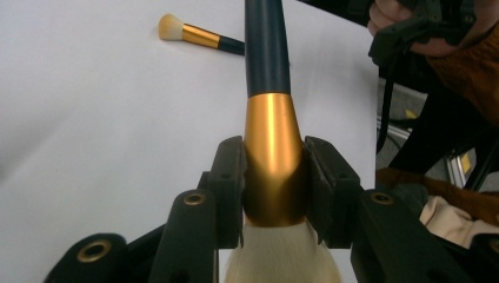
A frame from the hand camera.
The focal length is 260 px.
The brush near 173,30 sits 309 millimetres from the camera.
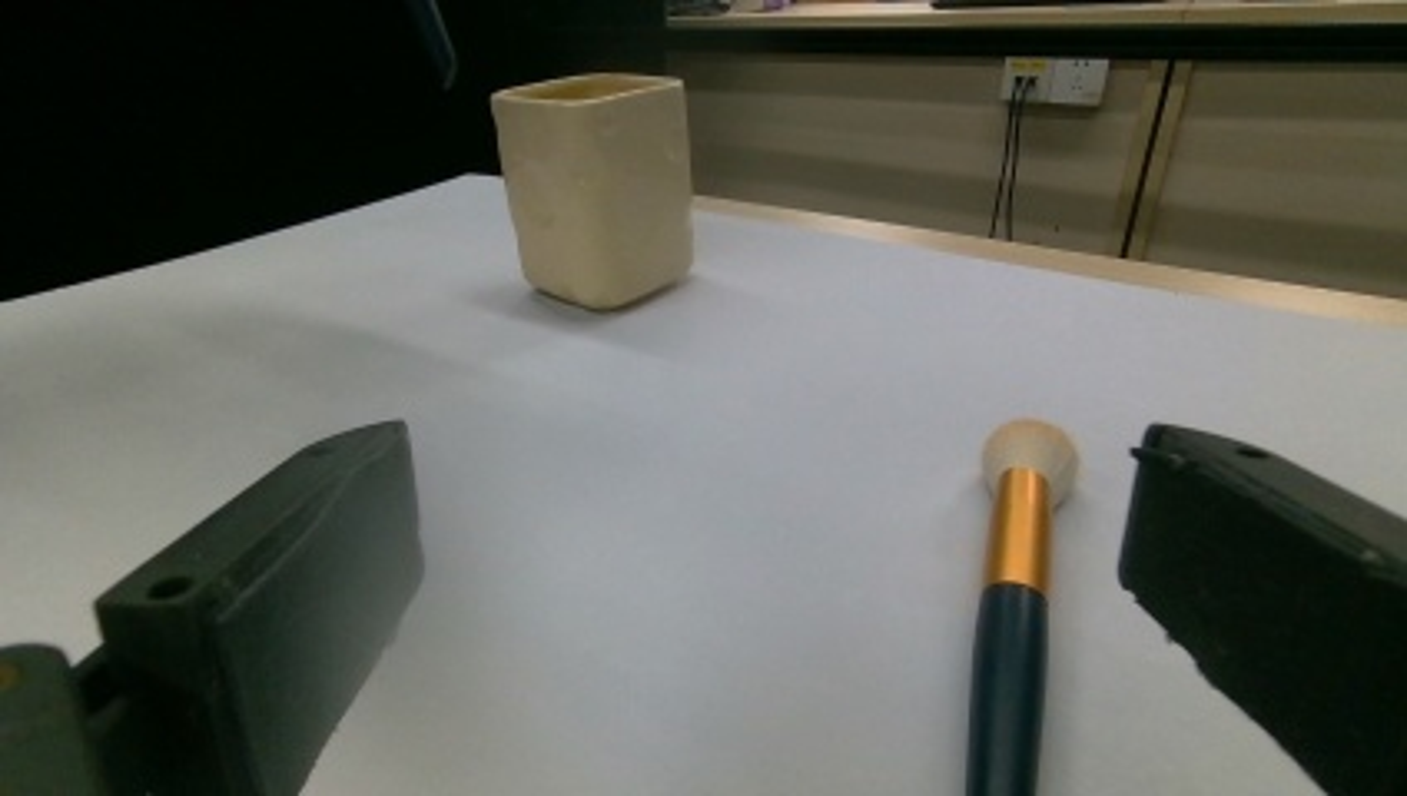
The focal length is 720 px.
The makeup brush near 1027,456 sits 223 millimetres from the camera.
